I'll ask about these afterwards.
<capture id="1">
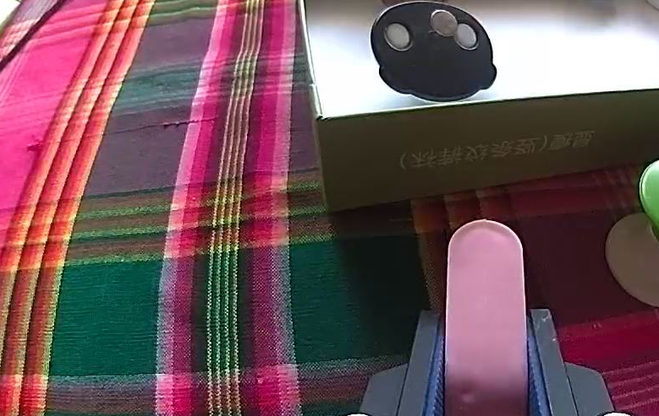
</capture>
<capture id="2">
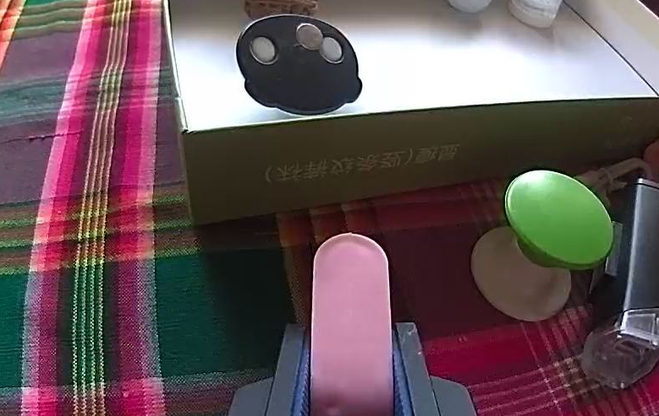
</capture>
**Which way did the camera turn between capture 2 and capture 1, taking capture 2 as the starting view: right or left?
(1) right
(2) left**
2

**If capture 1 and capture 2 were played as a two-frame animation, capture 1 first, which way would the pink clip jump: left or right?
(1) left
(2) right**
1

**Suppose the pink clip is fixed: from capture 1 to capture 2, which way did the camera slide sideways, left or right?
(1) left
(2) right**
2

